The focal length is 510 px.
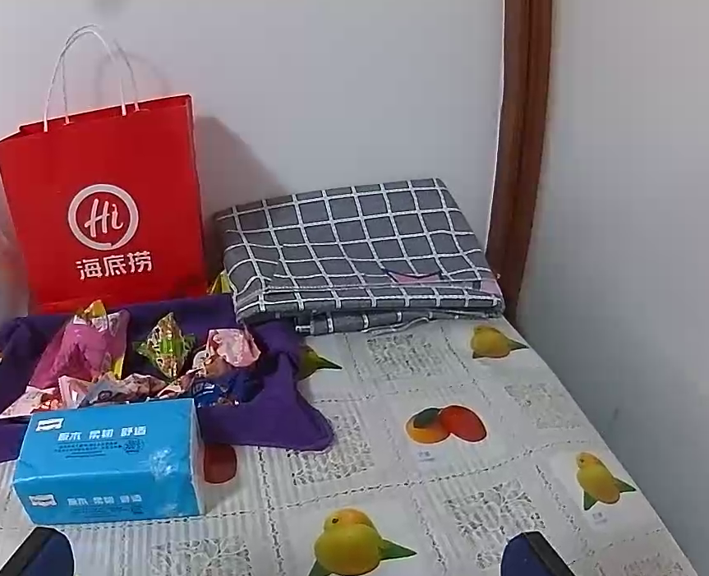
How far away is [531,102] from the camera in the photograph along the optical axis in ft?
2.308

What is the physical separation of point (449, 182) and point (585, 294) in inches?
10.61

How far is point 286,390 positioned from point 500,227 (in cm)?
50.4

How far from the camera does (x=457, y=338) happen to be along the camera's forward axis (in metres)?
0.619

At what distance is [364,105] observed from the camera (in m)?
0.697

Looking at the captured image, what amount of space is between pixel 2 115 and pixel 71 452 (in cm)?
49.3

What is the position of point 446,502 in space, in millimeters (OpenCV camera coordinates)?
(82, 177, 396)

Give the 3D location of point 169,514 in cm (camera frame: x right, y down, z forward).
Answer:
(-14.8, 18.1, 35.9)

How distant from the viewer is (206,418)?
43.1 centimetres

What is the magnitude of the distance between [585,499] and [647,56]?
19.72 inches

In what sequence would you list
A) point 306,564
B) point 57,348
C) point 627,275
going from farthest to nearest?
1. point 627,275
2. point 57,348
3. point 306,564

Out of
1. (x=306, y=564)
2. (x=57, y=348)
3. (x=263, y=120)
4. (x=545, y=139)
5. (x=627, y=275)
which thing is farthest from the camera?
(x=545, y=139)

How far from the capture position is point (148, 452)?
35.0 centimetres

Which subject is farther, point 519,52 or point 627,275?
point 519,52

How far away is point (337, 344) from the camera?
0.588 m

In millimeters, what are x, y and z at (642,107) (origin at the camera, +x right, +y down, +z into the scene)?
(352, -236, 521)

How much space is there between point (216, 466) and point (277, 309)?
7.62 inches

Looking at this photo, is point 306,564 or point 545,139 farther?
point 545,139

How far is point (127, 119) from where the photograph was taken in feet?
1.624

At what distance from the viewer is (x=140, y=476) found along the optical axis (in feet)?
1.106

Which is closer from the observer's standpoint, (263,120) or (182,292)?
(182,292)

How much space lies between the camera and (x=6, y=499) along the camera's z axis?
35.0cm

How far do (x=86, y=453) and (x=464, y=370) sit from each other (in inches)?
15.94
